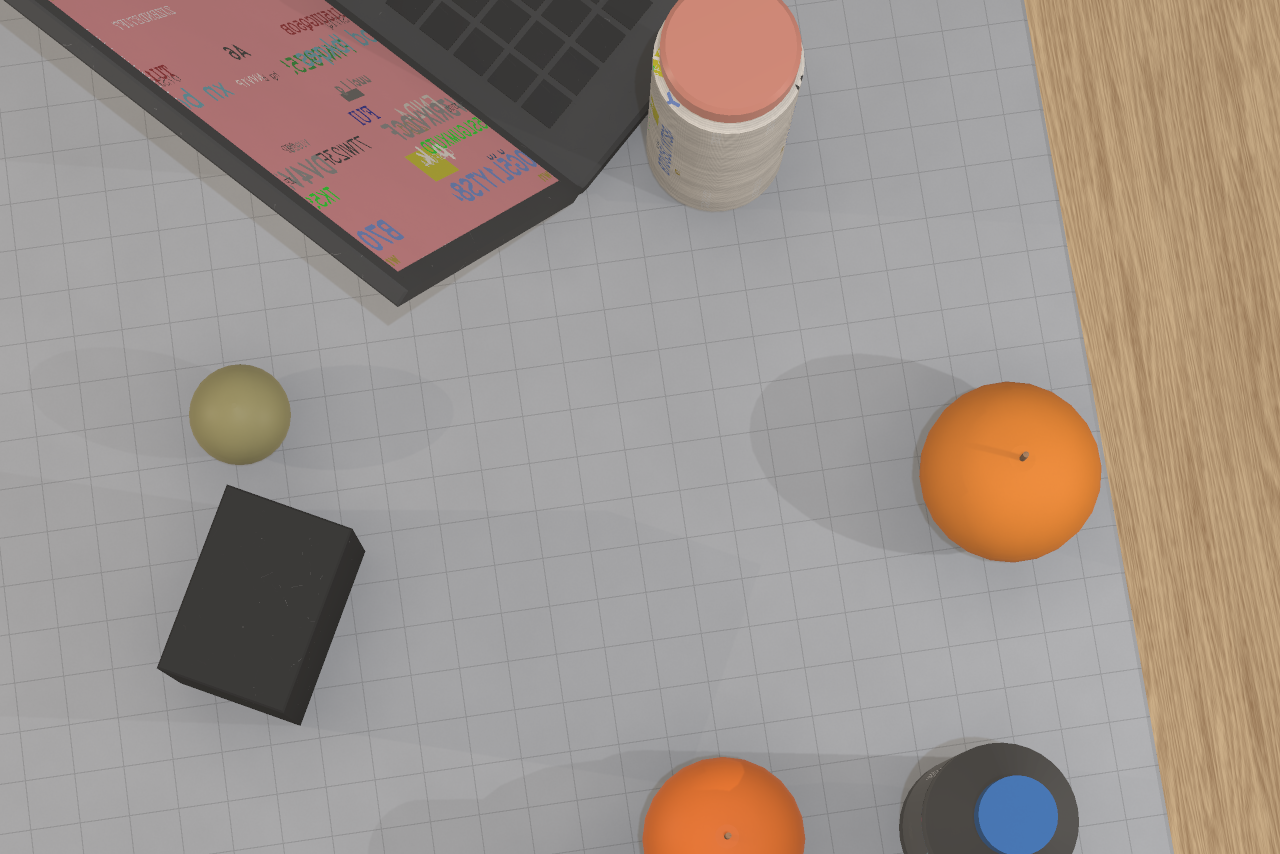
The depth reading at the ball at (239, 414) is 47.7 inches.
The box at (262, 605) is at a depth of 46.0 inches.
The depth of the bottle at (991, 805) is 43.0 inches.
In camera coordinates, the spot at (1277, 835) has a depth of 79.4 inches.
